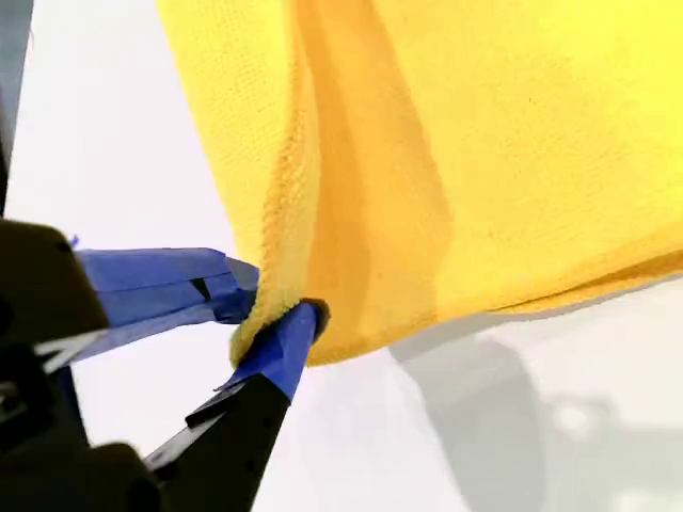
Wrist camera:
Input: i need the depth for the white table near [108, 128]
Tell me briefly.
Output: In camera coordinates, the white table near [108, 128] has a depth of 0.358 m.
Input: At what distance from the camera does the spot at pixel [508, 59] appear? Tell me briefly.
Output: The distance from the camera to the spot at pixel [508, 59] is 0.160 m.
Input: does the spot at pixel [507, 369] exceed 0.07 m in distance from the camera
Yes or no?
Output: Yes
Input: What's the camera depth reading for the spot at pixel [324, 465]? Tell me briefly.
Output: Measured from the camera, the spot at pixel [324, 465] is 0.251 m away.
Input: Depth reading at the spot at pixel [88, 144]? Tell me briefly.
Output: Measured from the camera, the spot at pixel [88, 144] is 0.384 m away.
